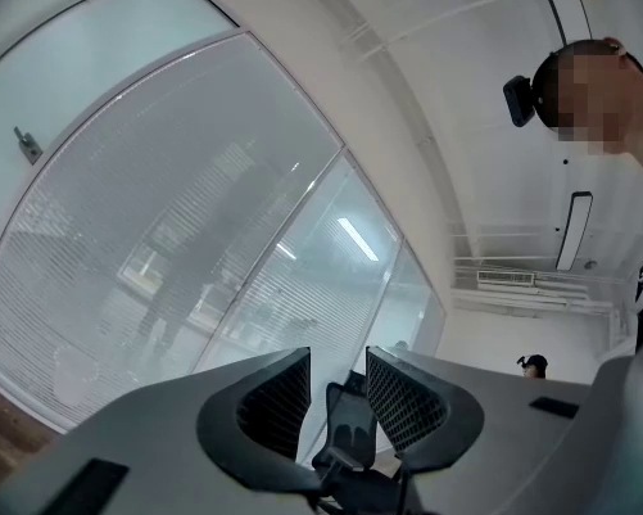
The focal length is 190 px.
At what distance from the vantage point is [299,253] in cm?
104.6

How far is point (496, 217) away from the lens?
1910 mm

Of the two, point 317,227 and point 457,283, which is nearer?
point 317,227

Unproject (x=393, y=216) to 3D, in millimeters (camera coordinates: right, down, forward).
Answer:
(624, -361, 1596)

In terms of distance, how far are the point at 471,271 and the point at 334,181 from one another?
9.762 ft

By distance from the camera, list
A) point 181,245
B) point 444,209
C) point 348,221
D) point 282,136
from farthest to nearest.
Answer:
point 444,209, point 348,221, point 282,136, point 181,245

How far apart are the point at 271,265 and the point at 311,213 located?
371 mm

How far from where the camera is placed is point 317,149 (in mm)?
1102

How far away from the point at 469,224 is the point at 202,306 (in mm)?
3030

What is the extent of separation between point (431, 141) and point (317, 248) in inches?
72.85

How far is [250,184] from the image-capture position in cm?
87.6

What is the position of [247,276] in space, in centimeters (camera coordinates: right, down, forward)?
(-34.6, 8.9, 87.4)

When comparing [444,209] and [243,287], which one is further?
[444,209]

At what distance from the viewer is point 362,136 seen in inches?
52.43

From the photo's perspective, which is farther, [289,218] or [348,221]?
[348,221]

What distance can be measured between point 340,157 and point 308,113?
1.150 ft

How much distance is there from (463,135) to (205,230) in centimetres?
232.7

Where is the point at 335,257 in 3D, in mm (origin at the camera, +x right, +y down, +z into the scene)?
(88, 0, 1206)

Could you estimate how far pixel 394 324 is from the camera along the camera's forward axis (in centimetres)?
165.7

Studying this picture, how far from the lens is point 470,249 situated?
102.25 inches

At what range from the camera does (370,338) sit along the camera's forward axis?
1.43 meters

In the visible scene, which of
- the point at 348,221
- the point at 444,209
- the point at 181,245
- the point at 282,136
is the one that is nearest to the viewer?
the point at 181,245

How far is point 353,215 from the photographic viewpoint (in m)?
1.30
